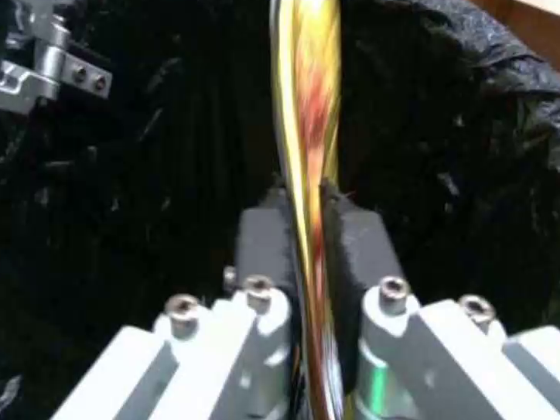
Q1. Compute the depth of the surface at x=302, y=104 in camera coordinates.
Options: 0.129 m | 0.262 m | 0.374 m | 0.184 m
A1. 0.129 m

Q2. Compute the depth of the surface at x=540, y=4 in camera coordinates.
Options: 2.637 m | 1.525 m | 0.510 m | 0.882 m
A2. 0.882 m

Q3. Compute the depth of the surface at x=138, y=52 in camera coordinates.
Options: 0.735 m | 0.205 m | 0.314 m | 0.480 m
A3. 0.205 m

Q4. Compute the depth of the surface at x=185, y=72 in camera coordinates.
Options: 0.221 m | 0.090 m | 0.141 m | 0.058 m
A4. 0.221 m

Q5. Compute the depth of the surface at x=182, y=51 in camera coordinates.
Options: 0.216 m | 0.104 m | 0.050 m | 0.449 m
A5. 0.216 m

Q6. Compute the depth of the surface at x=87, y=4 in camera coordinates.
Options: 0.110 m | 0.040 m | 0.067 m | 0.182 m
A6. 0.182 m

